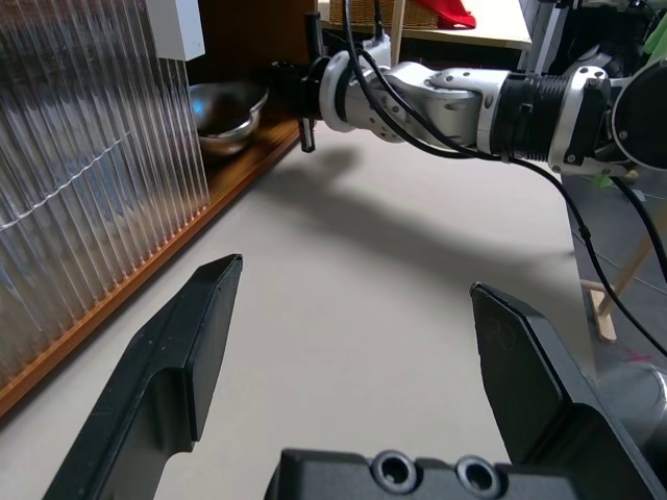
### Of the surface at <108, 76> and the surface at <479, 219>, which is a longer way from the camera?
A) the surface at <108, 76>
B) the surface at <479, 219>
B

### Give me the range from the camera to the surface at <444, 196>.
A) 737mm
B) 217mm
C) 1360mm
D) 400mm
D

### Looking at this photo, what's the depth of the surface at <383, 136>?
A) 357mm
B) 163mm
A

### Check which of the surface at <527, 338> and the surface at <72, 348> is farther from the camera.
A) the surface at <527, 338>
B) the surface at <72, 348>
B

